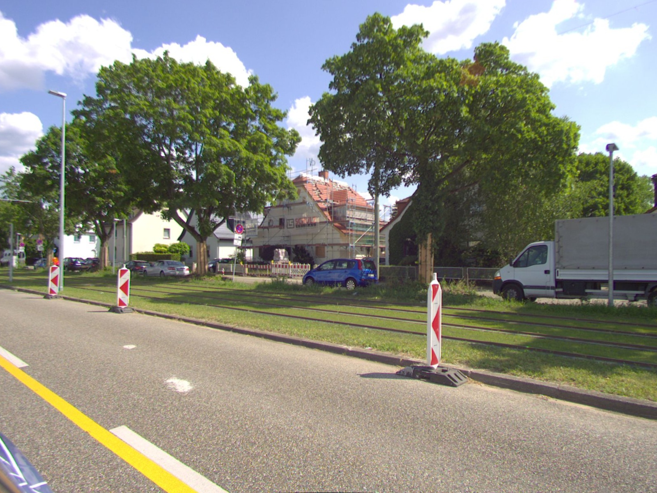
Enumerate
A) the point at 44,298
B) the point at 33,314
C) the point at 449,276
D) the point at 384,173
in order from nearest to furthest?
the point at 33,314
the point at 44,298
the point at 384,173
the point at 449,276

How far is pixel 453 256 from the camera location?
83.0 feet

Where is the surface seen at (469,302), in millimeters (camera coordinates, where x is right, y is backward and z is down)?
(4600, -13344, 1785)

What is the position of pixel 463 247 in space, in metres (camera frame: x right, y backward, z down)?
(8.18, -24.79, 0.06)

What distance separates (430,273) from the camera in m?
16.4

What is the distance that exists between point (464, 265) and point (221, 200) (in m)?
16.5

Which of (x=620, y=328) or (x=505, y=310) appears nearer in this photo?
(x=620, y=328)

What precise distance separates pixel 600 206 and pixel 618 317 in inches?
1228

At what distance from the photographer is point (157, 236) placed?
207 ft

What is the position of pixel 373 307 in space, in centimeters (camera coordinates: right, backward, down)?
(143, -1292, 187)

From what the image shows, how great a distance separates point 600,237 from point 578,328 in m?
5.03

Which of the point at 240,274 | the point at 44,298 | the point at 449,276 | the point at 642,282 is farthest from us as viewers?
the point at 240,274

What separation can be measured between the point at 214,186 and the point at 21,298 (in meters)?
11.4

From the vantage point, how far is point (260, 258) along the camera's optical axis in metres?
40.7

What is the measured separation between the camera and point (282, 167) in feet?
92.4

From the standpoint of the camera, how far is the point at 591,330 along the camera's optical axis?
8629mm

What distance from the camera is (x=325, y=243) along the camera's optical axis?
1509 inches

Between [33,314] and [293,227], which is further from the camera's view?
[293,227]

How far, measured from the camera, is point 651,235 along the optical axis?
1168 cm

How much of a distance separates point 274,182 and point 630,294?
19021mm

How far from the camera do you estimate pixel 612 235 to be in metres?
12.3

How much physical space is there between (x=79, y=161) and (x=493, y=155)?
3506cm

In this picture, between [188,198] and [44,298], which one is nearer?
[44,298]
